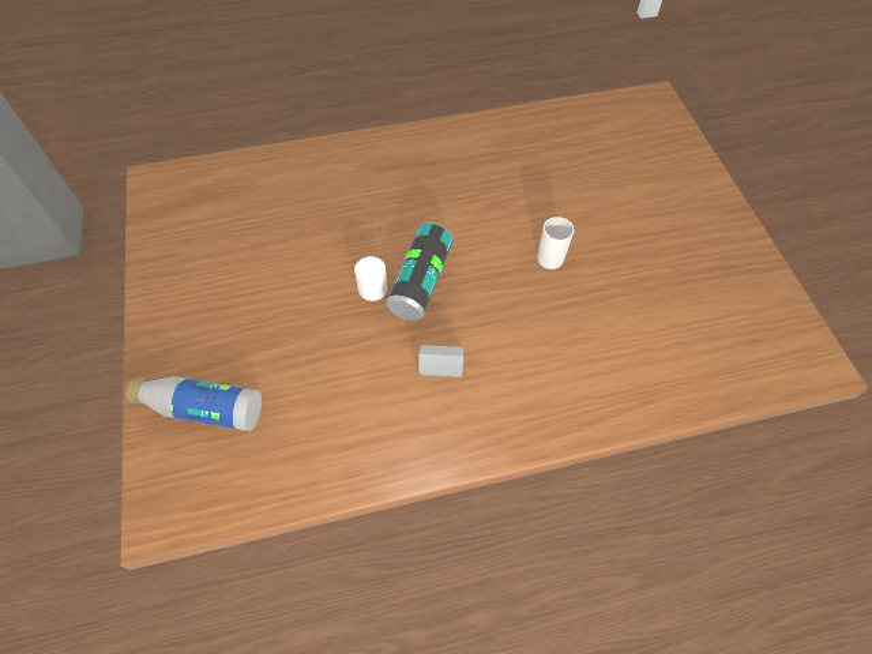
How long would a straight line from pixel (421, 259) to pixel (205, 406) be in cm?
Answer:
32.2 centimeters
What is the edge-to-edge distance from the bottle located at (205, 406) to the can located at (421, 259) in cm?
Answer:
19.3 centimeters
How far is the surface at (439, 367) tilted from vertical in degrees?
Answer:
0 degrees
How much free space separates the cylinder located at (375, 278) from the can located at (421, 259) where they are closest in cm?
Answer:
1.3 centimeters
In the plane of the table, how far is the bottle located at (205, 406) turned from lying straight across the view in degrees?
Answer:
10 degrees
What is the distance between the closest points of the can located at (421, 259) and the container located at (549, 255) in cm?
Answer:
12.0 centimeters
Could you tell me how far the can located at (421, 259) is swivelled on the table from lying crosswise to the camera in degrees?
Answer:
72 degrees
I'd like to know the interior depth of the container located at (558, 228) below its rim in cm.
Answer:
6.1 centimeters
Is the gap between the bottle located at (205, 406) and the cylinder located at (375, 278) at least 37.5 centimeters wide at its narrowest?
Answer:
no
